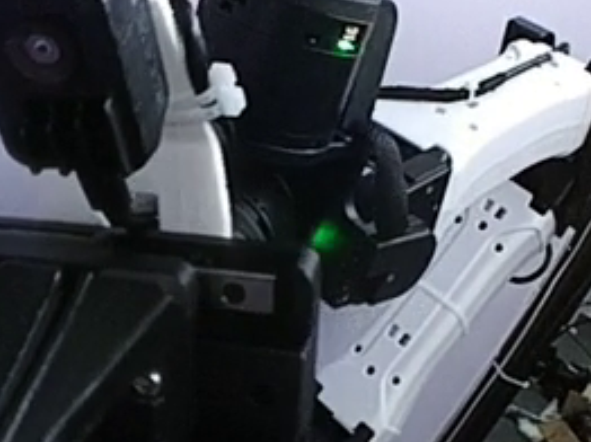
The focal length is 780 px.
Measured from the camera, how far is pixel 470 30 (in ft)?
2.193

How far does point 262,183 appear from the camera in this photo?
259 mm

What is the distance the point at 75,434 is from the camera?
14.5 centimetres

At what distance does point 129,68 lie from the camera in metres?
0.151

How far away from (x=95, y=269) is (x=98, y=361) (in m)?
0.028

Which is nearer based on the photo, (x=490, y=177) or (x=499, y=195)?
(x=490, y=177)

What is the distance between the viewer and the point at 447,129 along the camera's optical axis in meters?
0.372

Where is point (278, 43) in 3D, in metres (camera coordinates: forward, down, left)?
(0.232, -0.053, 0.004)

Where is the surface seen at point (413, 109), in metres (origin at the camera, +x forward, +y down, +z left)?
(0.381, -0.055, -0.060)

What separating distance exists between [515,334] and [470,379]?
0.068m

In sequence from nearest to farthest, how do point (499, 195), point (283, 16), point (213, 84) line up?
point (213, 84) < point (283, 16) < point (499, 195)

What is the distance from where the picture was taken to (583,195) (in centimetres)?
49.1

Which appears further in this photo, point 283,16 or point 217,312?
point 283,16

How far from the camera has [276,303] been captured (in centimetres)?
18.7

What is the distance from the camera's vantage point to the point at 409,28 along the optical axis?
0.658m

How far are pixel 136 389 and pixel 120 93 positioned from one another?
0.066 meters

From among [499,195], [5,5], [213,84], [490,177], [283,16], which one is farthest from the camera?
[499,195]

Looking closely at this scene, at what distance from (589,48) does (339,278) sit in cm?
51.1

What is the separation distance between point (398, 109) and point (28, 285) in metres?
0.247

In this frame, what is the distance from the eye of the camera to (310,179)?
0.291 meters

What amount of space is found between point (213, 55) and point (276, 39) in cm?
2.2

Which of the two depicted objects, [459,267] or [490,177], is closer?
[490,177]

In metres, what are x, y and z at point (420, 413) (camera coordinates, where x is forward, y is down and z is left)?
(0.804, 0.201, -0.138)
